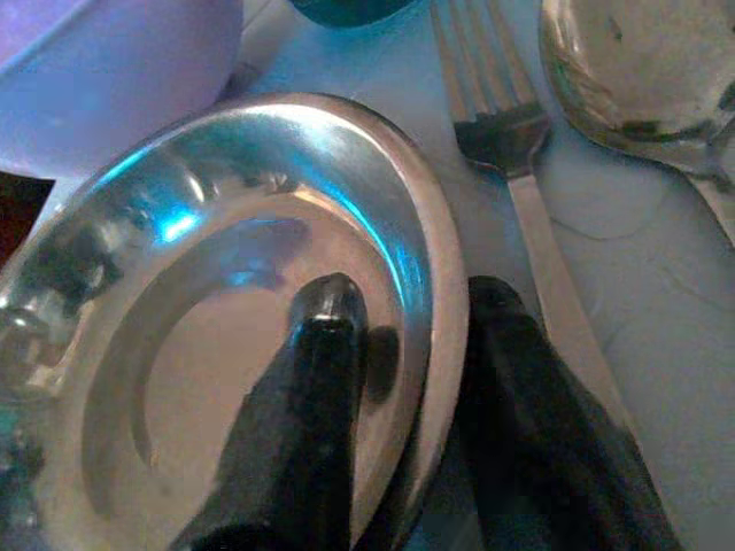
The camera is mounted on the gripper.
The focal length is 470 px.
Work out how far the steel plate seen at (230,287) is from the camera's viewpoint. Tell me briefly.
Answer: Along the camera's viewing axis, the steel plate seen at (230,287) is 5.7 inches out.
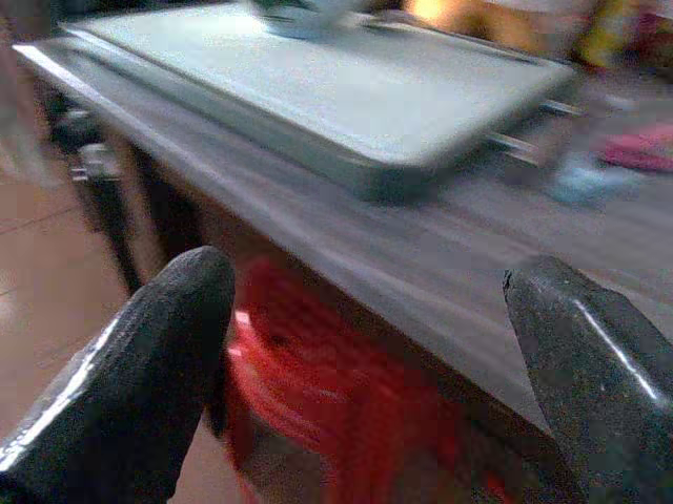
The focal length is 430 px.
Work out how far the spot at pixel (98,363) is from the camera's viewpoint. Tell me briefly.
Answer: Along the camera's viewing axis, the spot at pixel (98,363) is 2.4 inches out.
